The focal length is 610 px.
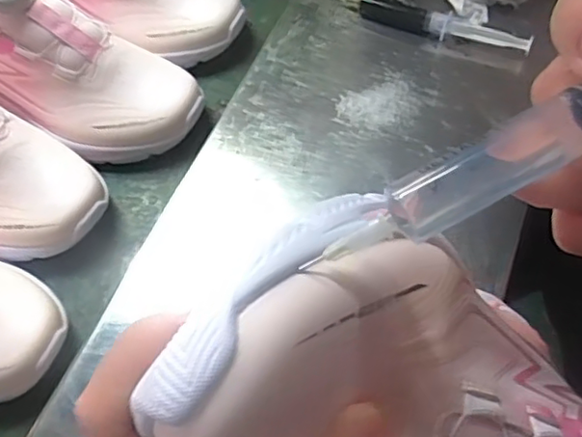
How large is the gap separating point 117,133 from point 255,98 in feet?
0.361

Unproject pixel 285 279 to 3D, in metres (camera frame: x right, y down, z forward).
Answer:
(-0.001, 0.015, 0.154)

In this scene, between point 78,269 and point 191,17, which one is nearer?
point 78,269

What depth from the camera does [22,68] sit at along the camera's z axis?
0.457 m

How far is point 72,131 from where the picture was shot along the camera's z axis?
471 mm

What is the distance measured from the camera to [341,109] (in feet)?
1.548

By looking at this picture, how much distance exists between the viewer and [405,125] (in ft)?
1.523

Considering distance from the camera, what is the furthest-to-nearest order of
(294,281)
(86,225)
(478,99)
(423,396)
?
(478,99) → (86,225) → (423,396) → (294,281)

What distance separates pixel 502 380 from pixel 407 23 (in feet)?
1.215

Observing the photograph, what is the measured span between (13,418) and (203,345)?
314 millimetres

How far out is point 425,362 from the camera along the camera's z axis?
18.3 cm

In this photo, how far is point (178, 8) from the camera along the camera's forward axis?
1.661ft

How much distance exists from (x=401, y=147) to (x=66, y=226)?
24.7 centimetres

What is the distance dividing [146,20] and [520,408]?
42.6 cm

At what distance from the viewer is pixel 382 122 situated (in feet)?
1.522

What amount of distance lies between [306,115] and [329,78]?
4.2 cm

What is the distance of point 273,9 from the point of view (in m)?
0.566

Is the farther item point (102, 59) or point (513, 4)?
point (513, 4)

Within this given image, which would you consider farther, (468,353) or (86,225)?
(86,225)

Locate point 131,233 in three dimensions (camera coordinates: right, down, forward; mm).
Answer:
(-120, 11, 459)

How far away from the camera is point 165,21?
0.505 metres

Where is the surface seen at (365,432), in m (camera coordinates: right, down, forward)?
(0.020, 0.056, 0.162)

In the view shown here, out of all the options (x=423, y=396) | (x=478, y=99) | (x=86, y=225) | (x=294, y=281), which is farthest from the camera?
(x=478, y=99)
